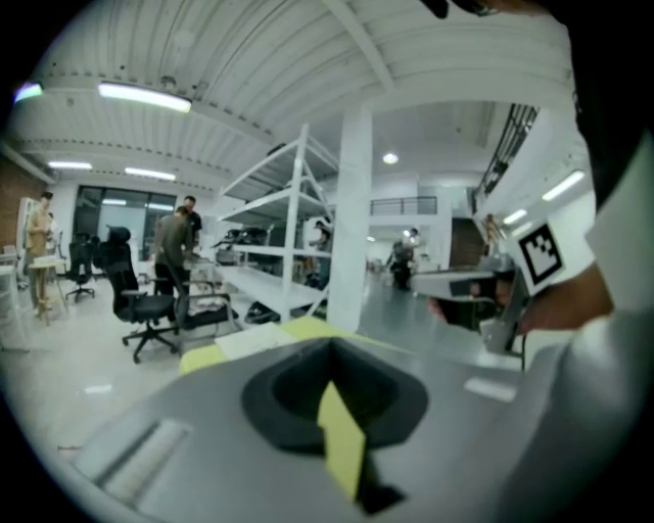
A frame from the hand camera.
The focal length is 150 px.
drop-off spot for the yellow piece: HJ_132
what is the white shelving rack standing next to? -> it's next to a white pillar.
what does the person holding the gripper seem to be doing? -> handling a yellow object at a table
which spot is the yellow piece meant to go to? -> HJ_132
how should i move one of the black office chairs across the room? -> roll it slowly on its wheels and keep clear of the people nearby.
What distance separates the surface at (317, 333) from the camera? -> 2.1 ft
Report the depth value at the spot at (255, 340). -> 1.6 ft
